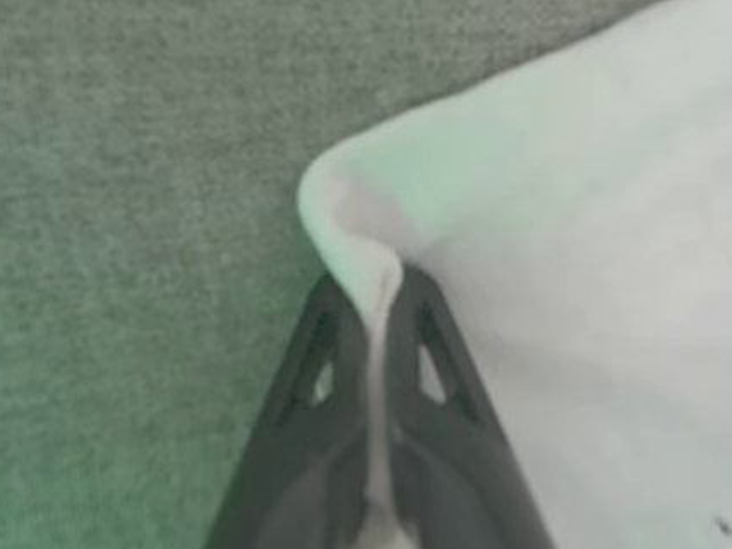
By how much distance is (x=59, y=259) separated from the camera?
0.082m

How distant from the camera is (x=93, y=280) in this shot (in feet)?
0.273

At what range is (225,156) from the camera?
0.266 ft

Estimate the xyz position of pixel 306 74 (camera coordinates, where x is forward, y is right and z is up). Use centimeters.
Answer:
(8.0, -0.6, 1.9)

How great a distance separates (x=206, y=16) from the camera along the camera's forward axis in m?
0.077

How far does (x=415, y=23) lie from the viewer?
3.13 inches

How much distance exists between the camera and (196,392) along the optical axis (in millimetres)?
89

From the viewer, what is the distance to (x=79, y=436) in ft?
0.290

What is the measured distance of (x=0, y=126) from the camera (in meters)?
0.077

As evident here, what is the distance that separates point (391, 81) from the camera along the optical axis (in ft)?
0.266

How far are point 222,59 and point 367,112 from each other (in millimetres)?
15

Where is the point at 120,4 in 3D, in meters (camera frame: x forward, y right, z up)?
(0.075, -0.023, 0.025)

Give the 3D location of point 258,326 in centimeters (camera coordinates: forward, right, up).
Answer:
(8.7, -1.1, -0.5)
